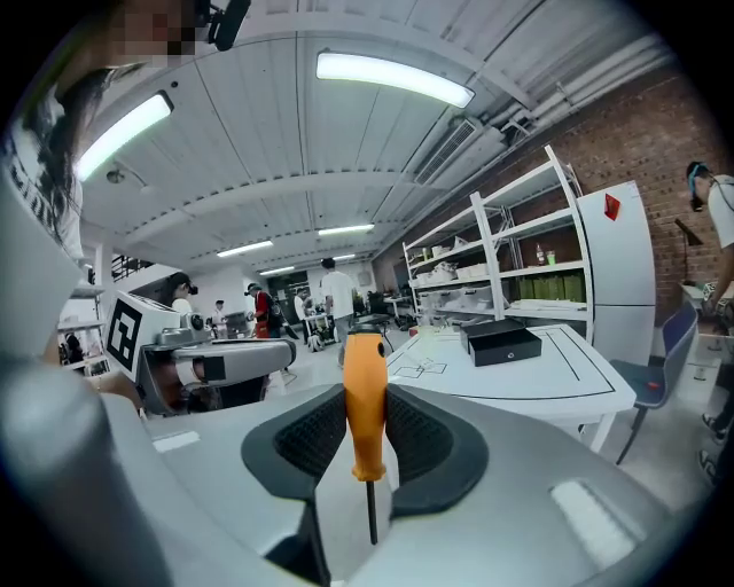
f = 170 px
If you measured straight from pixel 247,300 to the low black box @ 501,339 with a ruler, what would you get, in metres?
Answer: 5.79m.
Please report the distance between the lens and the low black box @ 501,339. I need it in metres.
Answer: 0.57m.
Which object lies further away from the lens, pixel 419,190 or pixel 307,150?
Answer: Pixel 419,190.
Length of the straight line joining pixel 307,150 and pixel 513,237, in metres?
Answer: 2.79m.
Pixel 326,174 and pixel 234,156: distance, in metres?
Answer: 1.24m.
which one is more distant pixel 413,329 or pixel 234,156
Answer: Pixel 413,329.
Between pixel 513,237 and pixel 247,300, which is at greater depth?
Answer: Pixel 247,300.
